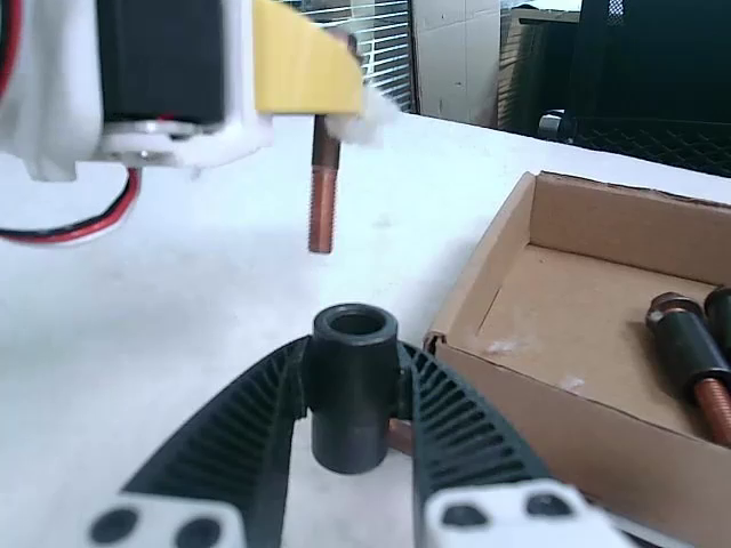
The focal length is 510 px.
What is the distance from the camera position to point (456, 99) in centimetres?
112.6

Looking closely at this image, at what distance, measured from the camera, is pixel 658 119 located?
64.7cm

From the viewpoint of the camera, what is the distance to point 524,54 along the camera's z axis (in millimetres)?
1327

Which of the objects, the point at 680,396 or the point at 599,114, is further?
the point at 599,114

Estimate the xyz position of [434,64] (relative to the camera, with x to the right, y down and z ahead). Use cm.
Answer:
(11.6, -41.4, 101.8)

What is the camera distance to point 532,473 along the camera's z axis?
0.279ft

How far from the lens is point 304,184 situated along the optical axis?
1.144 ft

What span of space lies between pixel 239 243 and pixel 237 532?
8.81 inches

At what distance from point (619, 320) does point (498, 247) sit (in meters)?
0.064

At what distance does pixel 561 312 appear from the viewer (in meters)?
0.230

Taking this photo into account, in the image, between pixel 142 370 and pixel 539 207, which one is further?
pixel 539 207

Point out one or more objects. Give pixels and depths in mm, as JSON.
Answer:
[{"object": "cardboard box", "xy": [495, 378], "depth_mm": 146}, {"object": "sleeve", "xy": [353, 400], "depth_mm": 115}]

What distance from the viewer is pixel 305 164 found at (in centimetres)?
37.9

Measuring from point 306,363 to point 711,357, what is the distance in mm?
146

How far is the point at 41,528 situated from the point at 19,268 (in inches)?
6.18

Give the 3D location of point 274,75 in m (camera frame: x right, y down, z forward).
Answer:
(-0.022, -0.043, 0.112)

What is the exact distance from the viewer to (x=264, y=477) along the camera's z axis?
0.085 metres

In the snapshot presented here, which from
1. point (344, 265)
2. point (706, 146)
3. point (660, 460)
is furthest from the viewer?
point (706, 146)
